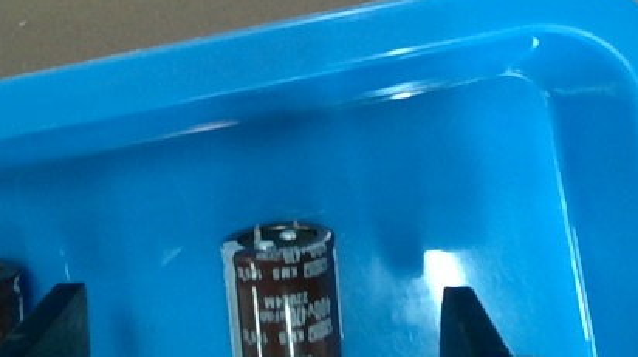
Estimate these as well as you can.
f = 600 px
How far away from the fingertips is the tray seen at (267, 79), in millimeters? 69
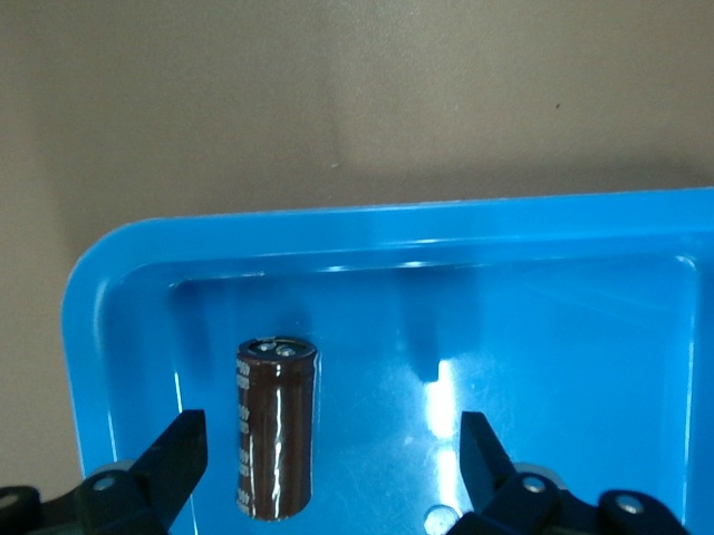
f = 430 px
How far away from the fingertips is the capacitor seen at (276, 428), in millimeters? 24
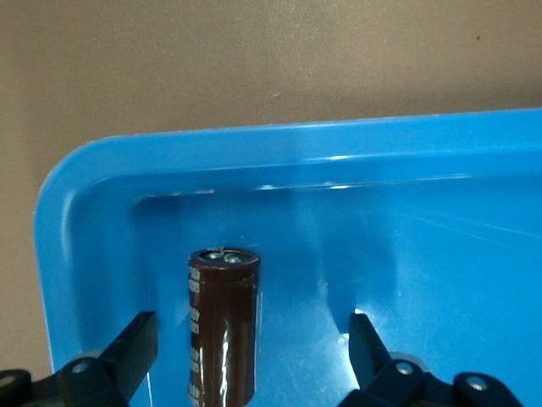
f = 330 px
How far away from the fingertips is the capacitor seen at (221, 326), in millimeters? 42
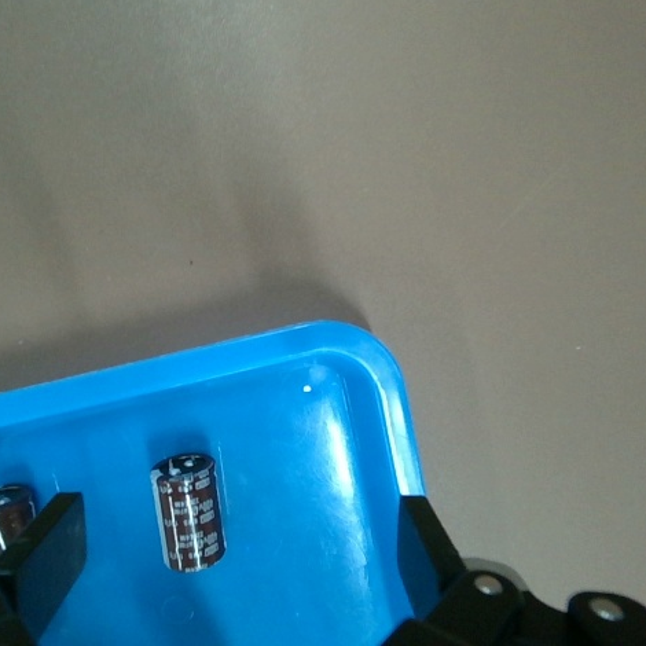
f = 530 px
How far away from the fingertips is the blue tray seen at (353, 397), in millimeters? 104
